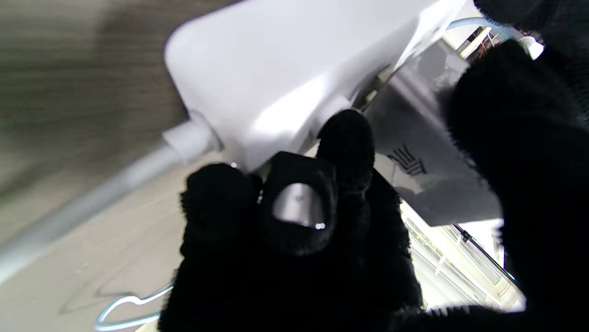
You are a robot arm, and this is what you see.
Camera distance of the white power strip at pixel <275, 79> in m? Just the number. 0.058
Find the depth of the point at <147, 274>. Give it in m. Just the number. 0.184
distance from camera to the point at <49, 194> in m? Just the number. 0.065
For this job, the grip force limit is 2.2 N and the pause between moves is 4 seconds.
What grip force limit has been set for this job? 2.2 N
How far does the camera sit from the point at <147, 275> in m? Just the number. 0.186
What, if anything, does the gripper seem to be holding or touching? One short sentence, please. Its fingers appear to be touching the edge of a white plastic case.
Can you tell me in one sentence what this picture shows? Dark, fuzzy gripper fingers are close to a white plastic case with a pale cable, with a silvery-grey box bearing a dark mark beside it.
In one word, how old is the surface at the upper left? Unknown
